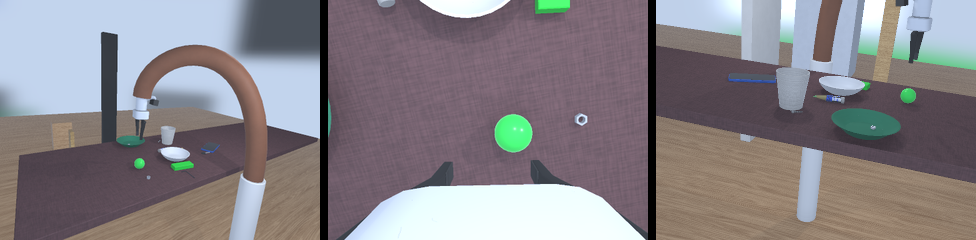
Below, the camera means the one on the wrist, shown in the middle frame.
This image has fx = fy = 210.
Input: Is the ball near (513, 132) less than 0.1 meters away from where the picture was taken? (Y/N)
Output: N
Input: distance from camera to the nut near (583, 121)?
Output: The estimated depth of the nut near (583, 121) from the camera is 0.259 meters.
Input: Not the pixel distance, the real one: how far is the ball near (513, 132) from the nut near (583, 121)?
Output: The real-world distance between the ball near (513, 132) and the nut near (583, 121) is approximately 0.098 meters.
